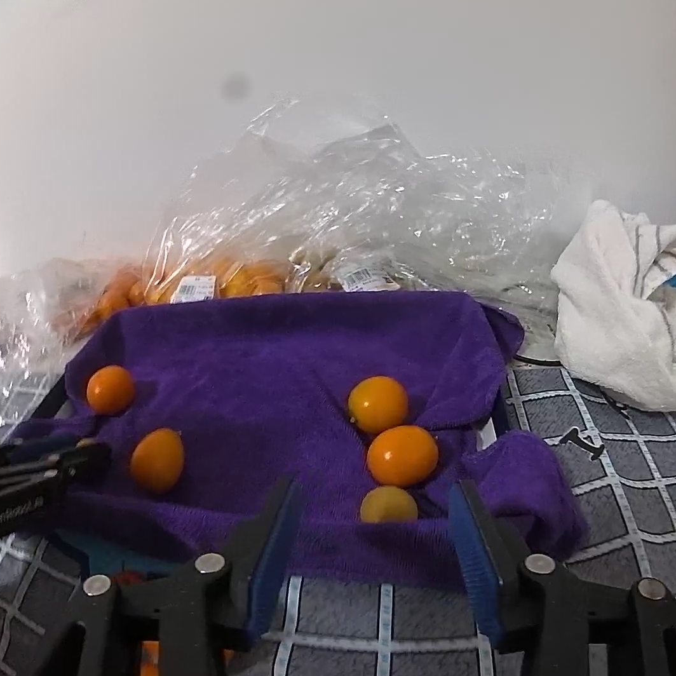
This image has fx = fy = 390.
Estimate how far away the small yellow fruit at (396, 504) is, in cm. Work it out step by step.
Physical size ≈ 2.5 cm
Opposite edges: (361, 504), (417, 504)
Size in the image = 417 - 361 = 56 px
Distance from the camera = focal length × physical size / size in the image = 390 × 2.5 / 56 = 17.4 cm
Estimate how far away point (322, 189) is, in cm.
37.4
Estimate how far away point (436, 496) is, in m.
0.191
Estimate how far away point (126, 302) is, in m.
0.391
